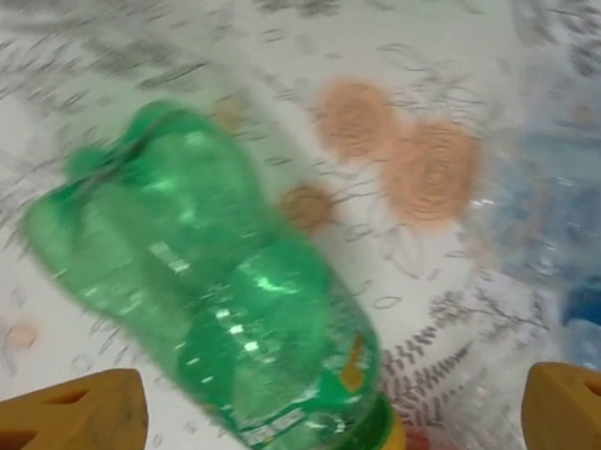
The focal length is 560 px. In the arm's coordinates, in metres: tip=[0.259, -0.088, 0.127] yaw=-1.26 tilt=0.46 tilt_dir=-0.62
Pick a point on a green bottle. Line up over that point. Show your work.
Green bottle: at (216, 300)
Spot straight below the gripper: (248, 278)
Gap right in the image ≈ -0.010 m
Gap up in the image ≈ -0.004 m
Image right, in the arm's axes = (cos(yaw), sin(yaw)) = (cos(-1.26), sin(-1.26)) = (0.306, -0.952)
Image up, in the arm's axes = (-sin(yaw), cos(yaw)) = (0.952, 0.306)
Move = gap right × image right + gap up × image up = -0.010 × (0.306, -0.952) + (-0.004) × (0.952, 0.306) = (-0.007, 0.008) m
Goal = tip + move = (0.259, -0.088) + (-0.007, 0.008) = (0.252, -0.080) m
Length of the move = √((-0.007)² + 0.008²) = 0.011 m
Already lined up (within 0.02 m)? 0.011 < 0.02, so yes
